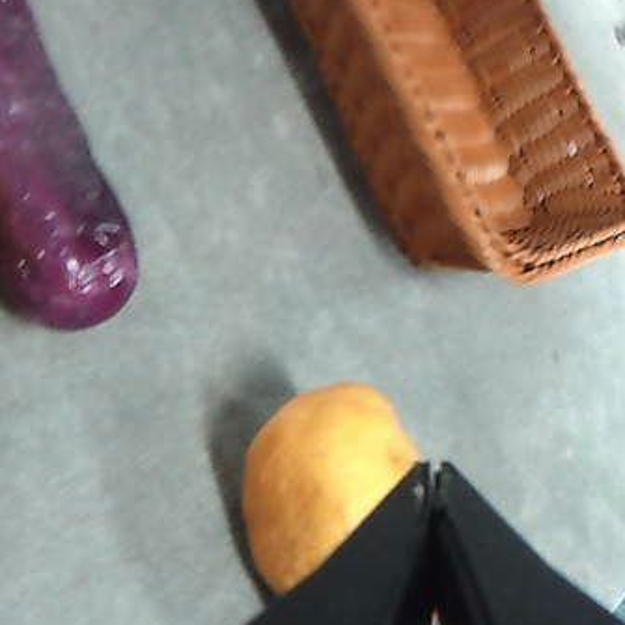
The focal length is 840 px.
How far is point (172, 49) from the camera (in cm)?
34.5
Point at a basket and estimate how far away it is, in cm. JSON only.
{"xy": [456, 96], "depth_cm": 48.2}
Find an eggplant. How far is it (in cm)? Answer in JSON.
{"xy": [10, 133], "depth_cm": 23.7}
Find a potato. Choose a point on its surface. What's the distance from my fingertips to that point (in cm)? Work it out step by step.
Where the fingertips would meet: pixel (431, 491), depth ~ 13.3 cm
Potato: pixel (316, 469), depth ~ 25.7 cm
Forward = object depth - fingertip depth = 25.7 - 13.3 = 12.4 cm
Right of the fingertips ~ -3.5 cm
Down from the fingertips ~ 1.8 cm
Total distance = sqrt(forward**2 + right**2 + down**2) = sqrt(12.4**2 + (-3.5)**2 + 1.8**2) = 13.0 cm
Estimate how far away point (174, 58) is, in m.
0.34
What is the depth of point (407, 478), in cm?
12.4
